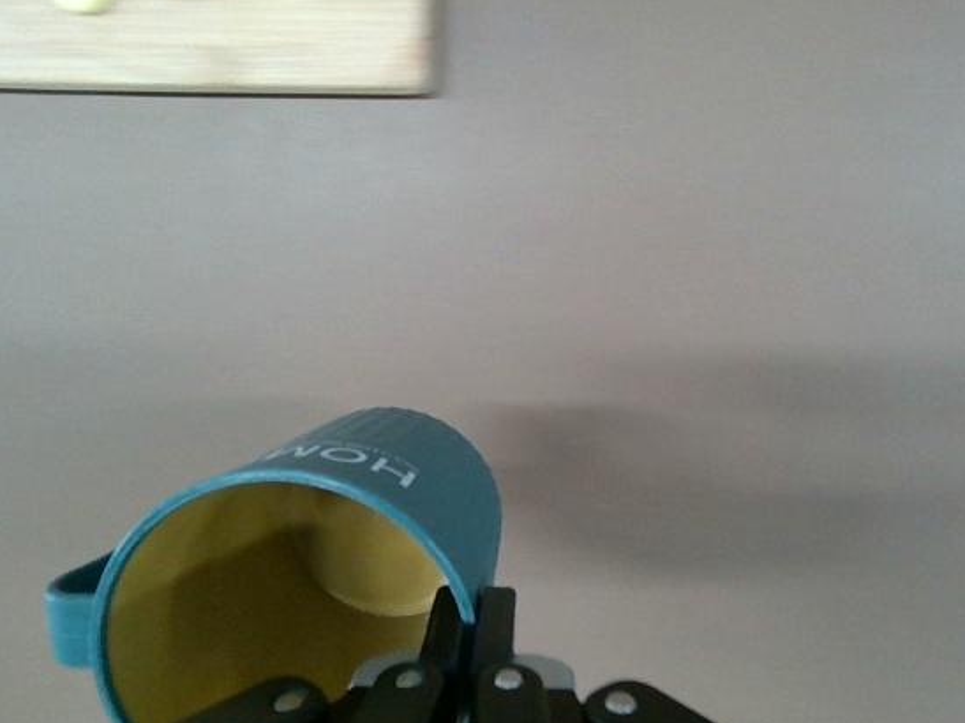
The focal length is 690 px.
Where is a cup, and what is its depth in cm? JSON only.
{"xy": [302, 563], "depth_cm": 22.7}
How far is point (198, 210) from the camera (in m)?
0.347
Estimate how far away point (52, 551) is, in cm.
39.5
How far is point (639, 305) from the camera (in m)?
0.337
